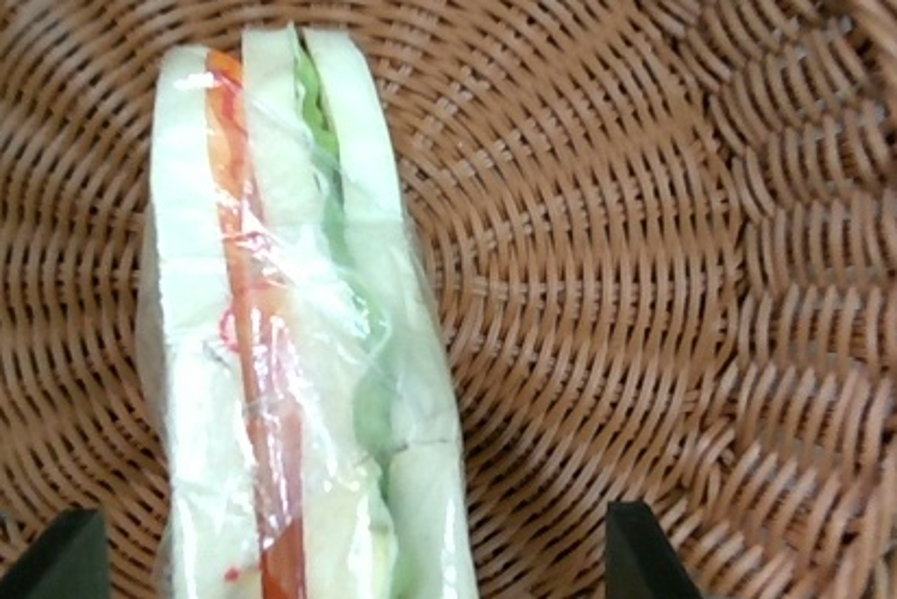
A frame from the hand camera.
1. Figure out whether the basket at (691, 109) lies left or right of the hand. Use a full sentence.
Relative to the gripper, the basket at (691, 109) is on the right.
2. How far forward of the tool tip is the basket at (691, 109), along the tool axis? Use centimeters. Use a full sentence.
The approach depth from the fingertips to the basket at (691, 109) is about 7.1 cm.
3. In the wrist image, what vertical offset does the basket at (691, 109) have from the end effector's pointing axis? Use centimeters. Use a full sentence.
To line the gripper up with the basket at (691, 109) in its own frame, it must move 6.8 cm up.
